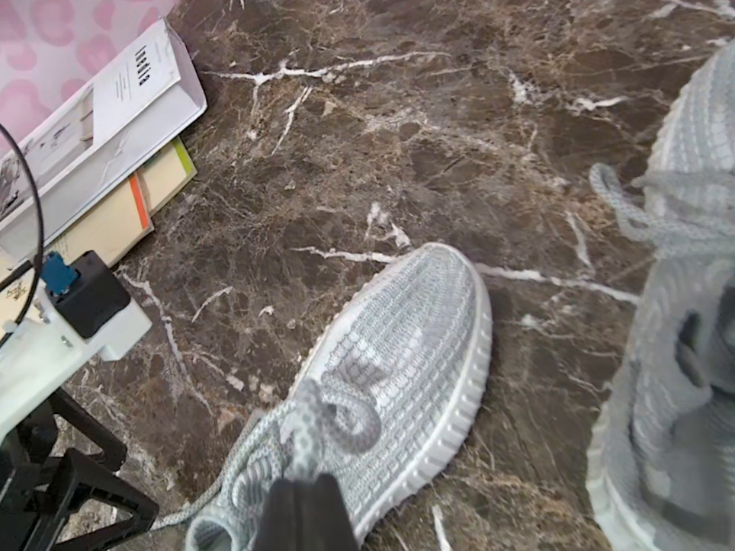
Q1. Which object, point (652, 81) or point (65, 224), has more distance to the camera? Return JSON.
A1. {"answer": "point (65, 224)"}

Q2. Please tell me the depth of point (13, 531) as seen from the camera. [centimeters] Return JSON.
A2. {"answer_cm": 22.0}

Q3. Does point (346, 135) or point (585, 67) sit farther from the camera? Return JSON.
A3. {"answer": "point (346, 135)"}

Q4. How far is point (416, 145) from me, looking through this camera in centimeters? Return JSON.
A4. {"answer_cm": 37.7}

